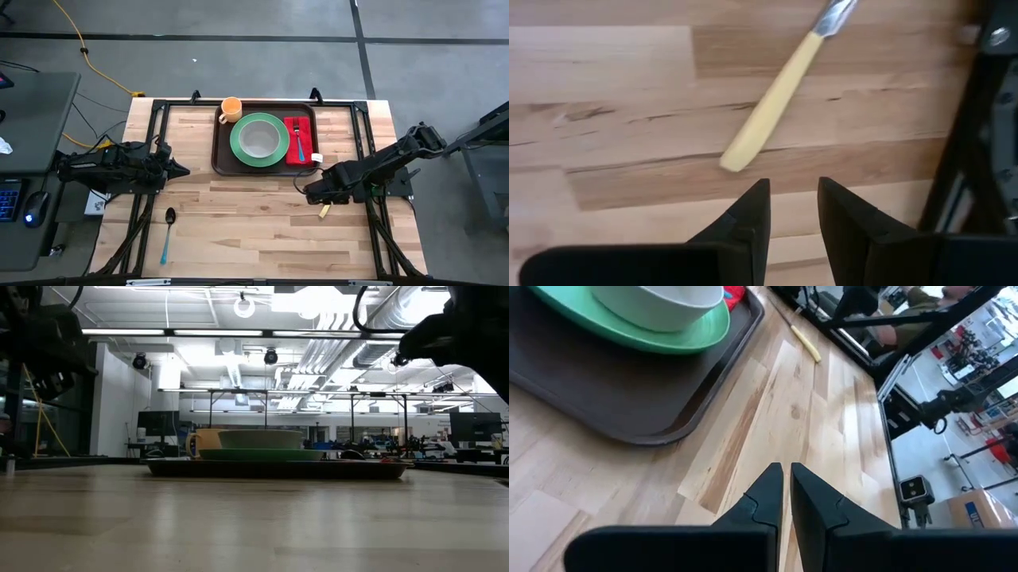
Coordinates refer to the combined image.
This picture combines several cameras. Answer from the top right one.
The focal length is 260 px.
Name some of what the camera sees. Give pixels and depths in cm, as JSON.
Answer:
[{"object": "yellow handle", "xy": [771, 106], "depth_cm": 17.8}]

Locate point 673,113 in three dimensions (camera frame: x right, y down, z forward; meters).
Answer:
(-0.065, -0.020, 0.177)

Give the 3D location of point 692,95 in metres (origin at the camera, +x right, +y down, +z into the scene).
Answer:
(-0.050, -0.032, 0.174)

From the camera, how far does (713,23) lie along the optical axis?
156mm

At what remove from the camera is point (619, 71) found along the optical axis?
0.160m

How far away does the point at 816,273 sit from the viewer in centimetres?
27.9

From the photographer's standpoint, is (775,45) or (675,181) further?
(675,181)

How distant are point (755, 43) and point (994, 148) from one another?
0.192 meters

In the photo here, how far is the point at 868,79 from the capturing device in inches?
7.35

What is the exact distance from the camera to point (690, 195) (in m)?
0.210

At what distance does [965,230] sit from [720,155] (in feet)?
0.773

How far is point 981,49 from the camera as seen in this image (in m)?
0.164

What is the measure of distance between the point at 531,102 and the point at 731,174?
0.455 feet

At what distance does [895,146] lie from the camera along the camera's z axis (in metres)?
0.217

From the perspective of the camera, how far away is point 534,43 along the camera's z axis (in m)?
0.148

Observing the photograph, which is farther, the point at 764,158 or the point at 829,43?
the point at 764,158

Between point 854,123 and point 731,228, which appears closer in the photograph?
point 731,228

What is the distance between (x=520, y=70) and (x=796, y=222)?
228 millimetres
